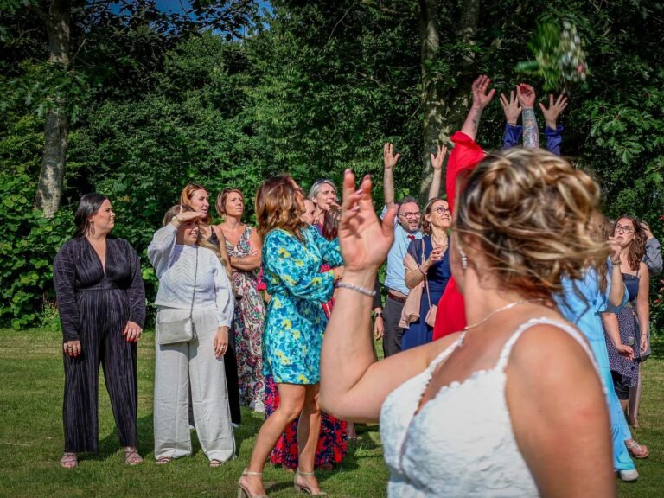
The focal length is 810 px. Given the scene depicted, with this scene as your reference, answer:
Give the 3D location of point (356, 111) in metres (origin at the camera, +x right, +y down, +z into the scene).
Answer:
(0.52, -2.92, 17.23)

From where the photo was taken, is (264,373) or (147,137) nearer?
(264,373)

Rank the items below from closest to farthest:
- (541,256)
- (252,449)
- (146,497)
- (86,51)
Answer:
(541,256), (146,497), (252,449), (86,51)

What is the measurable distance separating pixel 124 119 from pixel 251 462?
3207 centimetres

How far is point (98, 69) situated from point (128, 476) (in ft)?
37.4

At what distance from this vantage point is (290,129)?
31.4 m

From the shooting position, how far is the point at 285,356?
598cm

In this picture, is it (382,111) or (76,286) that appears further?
(382,111)

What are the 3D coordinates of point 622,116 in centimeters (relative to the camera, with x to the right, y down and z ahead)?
(511, -233, 1407)

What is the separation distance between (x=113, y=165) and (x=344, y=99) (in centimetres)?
2057

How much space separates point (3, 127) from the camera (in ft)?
105

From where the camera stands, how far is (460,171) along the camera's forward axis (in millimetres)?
2285

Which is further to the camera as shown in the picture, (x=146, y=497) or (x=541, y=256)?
(x=146, y=497)

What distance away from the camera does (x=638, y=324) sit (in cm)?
829

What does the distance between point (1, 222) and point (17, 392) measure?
23.0 feet

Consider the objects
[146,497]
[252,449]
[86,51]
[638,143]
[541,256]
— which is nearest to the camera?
[541,256]

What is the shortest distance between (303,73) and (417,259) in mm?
10532

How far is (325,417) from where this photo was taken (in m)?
7.00

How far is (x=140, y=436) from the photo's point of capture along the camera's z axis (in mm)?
8407

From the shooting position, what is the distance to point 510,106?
4.70 m

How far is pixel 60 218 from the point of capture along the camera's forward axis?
16.7 metres

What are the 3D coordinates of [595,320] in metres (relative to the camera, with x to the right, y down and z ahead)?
(1.85, 0.50, 5.62)

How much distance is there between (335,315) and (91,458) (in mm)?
5887
